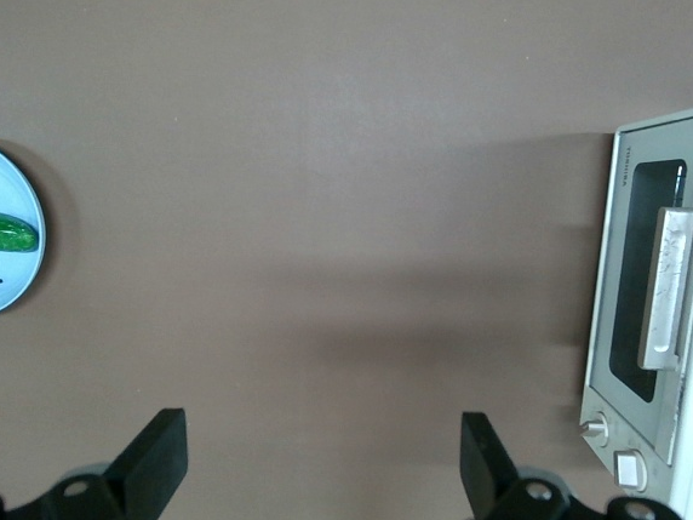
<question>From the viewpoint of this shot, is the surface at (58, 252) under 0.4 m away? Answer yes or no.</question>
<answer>No</answer>
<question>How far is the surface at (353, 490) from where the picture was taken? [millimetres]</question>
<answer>About 615 mm</answer>
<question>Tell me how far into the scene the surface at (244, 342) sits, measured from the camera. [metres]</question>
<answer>About 0.595 m</answer>
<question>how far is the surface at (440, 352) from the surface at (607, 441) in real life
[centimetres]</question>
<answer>About 20.0 cm</answer>
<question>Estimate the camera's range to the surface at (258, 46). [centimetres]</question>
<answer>About 54.0 cm</answer>
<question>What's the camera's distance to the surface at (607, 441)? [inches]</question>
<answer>About 18.4 in</answer>
